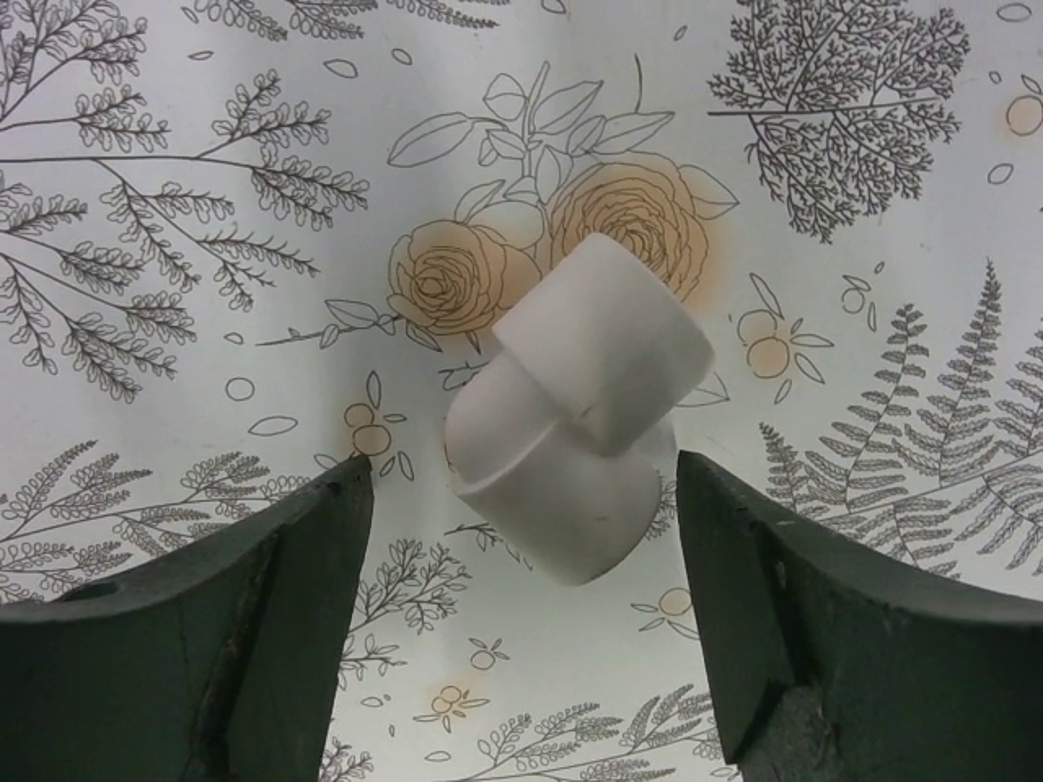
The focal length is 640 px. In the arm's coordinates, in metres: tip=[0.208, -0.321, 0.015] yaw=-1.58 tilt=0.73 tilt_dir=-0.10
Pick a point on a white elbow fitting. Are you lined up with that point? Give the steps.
White elbow fitting: at (551, 427)
Spot straight below the gripper: (522, 477)
Gap right in the image: about 0.004 m
Gap up in the image: about 0.018 m
Image right, in the arm's axes = (cos(yaw), sin(yaw)) = (cos(-1.58), sin(-1.58)) = (-0.009, -1.000)
Image up, in the arm's axes = (-sin(yaw), cos(yaw)) = (1.000, -0.009)
Move = gap right * image right + gap up * image up = 0.004 * (-0.009, -1.000) + 0.018 * (1.000, -0.009) = (0.018, -0.004) m
Target = tip + move = (0.208, -0.321) + (0.018, -0.004) = (0.226, -0.325) m
Distance to move = sqrt(0.018^2 + (-0.004)^2) = 0.018 m
Lined up (within 0.02 m)? 0.018 < 0.02, so yes
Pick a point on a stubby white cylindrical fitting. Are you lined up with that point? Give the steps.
Stubby white cylindrical fitting: at (603, 334)
Spot straight below the gripper: (522, 477)
Gap right in the image: about 0.013 m
Gap up in the image: about 0.035 m
Image right, in the arm's axes = (cos(yaw), sin(yaw)) = (cos(-1.58), sin(-1.58)) = (-0.009, -1.000)
Image up, in the arm's axes = (-sin(yaw), cos(yaw)) = (1.000, -0.009)
Move = gap right * image right + gap up * image up = 0.013 * (-0.009, -1.000) + 0.035 * (1.000, -0.009) = (0.035, -0.013) m
Target = tip + move = (0.208, -0.321) + (0.035, -0.013) = (0.243, -0.334) m
Distance to move = sqrt(0.035^2 + (-0.013)^2) = 0.037 m
Lined up (within 0.02 m)? 0.037 >= 0.02, so no
